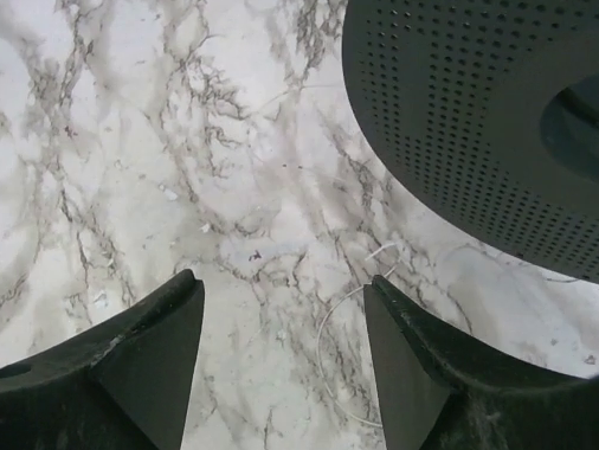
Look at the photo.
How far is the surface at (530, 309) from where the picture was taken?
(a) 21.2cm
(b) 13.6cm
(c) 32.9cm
c
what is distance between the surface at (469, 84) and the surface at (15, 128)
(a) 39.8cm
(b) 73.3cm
a
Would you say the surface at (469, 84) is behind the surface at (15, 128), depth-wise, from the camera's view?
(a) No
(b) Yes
a
